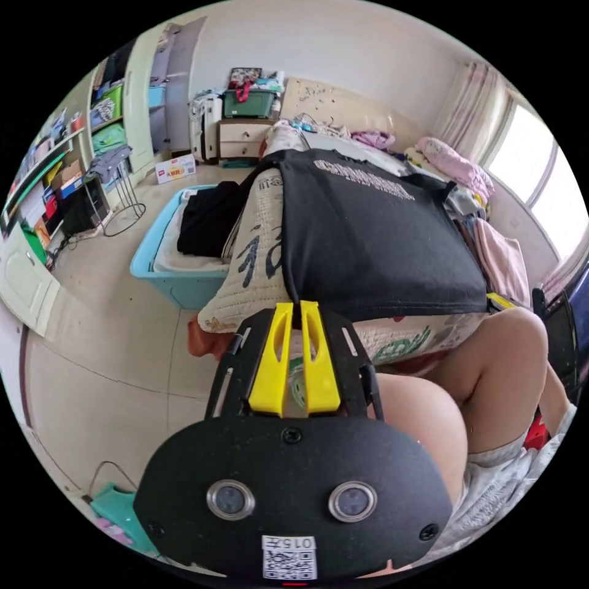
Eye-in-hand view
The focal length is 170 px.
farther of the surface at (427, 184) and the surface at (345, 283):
the surface at (427, 184)
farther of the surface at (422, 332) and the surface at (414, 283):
the surface at (422, 332)
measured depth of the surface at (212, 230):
49.8 cm
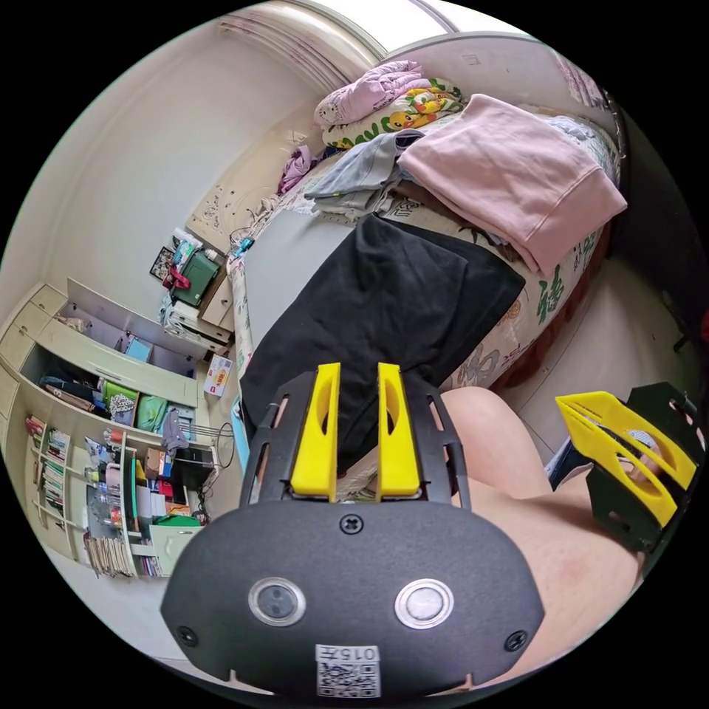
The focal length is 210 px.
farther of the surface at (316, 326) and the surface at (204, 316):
the surface at (204, 316)
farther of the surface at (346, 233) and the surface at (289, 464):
the surface at (346, 233)
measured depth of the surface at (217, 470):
148.9 cm
